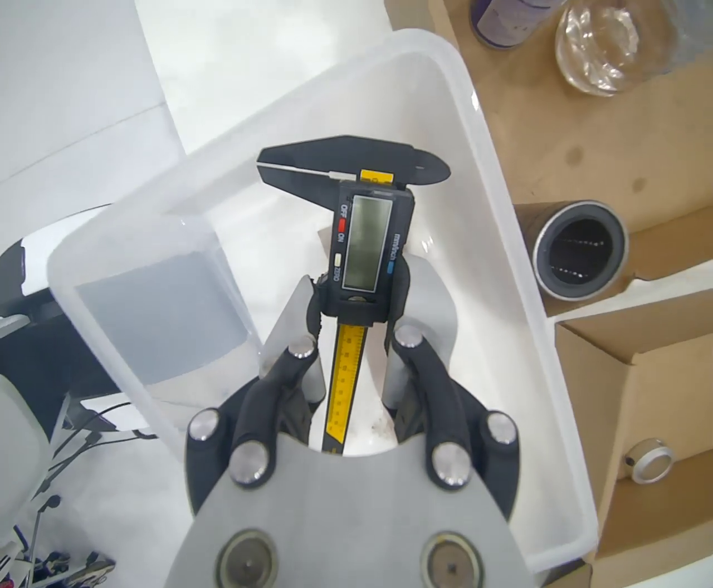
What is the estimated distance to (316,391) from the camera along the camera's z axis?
8.9 cm

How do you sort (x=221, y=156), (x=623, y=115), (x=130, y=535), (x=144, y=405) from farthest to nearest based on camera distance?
(x=130, y=535)
(x=623, y=115)
(x=144, y=405)
(x=221, y=156)

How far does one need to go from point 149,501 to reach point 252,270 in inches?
68.12

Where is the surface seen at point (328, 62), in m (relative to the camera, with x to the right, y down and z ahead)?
(-0.018, -0.146, 0.169)

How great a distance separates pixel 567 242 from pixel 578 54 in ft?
0.382

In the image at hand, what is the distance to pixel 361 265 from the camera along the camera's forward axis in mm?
114

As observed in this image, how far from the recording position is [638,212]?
7.38 inches

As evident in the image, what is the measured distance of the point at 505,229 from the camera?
0.348ft

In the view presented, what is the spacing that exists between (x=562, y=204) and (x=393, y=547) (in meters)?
0.151

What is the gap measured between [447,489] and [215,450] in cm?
5.5

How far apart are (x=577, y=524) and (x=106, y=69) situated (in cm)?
138.8

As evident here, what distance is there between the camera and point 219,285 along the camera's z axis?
0.685 ft

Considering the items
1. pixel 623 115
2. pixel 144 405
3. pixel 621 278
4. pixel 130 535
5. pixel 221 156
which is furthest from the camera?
pixel 130 535

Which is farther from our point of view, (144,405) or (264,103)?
(264,103)

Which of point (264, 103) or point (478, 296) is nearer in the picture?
point (264, 103)

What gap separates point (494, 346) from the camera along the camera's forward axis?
21.8 cm

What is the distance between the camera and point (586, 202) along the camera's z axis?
0.400ft

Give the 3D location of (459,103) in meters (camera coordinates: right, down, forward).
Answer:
(0.037, -0.066, 0.094)

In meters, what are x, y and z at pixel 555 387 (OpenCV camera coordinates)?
(0.097, 0.051, 0.126)

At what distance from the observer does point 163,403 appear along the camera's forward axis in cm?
13.6

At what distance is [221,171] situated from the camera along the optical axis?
110mm

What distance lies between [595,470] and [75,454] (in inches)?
73.94
